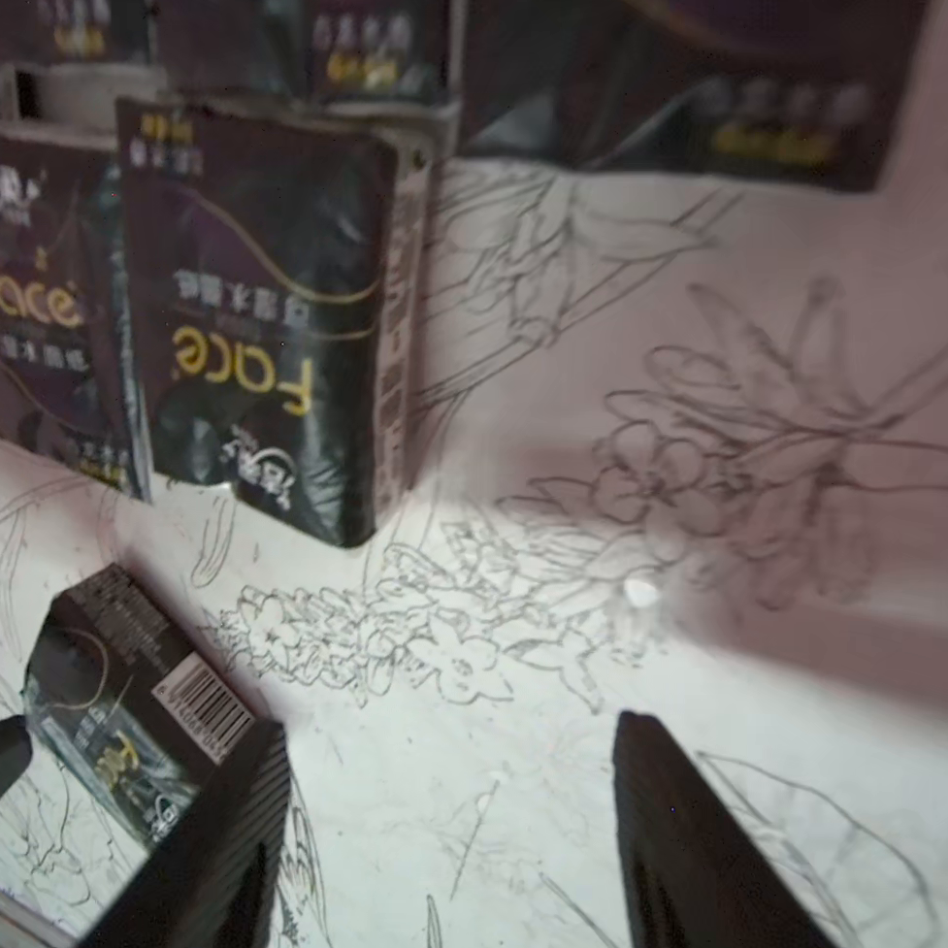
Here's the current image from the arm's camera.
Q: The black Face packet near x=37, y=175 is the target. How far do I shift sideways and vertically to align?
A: left 7 centimeters, up 7 centimeters
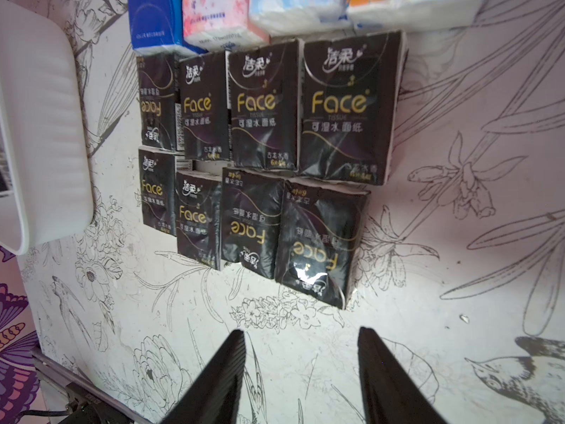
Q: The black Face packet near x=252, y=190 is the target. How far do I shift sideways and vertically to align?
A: left 3 centimeters, up 3 centimeters
